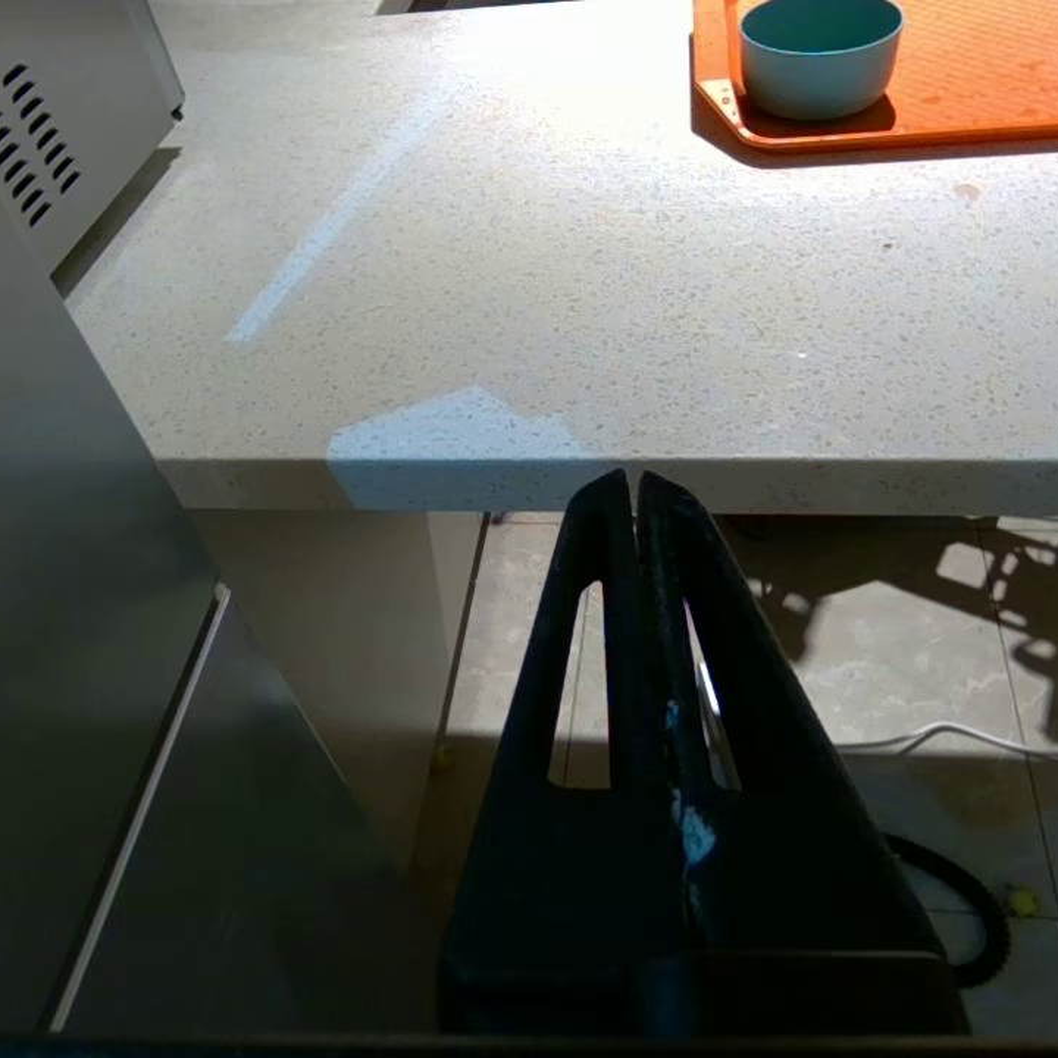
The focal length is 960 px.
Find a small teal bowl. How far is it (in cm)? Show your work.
Position in the image: (794, 90)
Edge pixels: (742, 60), (894, 60)
Size in the image = 894 - 742 = 152 px
Actual size ≈ 9.9 cm
Distance = focal length · actual size / size in the image = 960 · 9.9 / 152 = 62.5 cm
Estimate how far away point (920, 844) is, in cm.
112.4
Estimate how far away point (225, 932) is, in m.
0.48
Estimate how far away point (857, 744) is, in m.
1.22
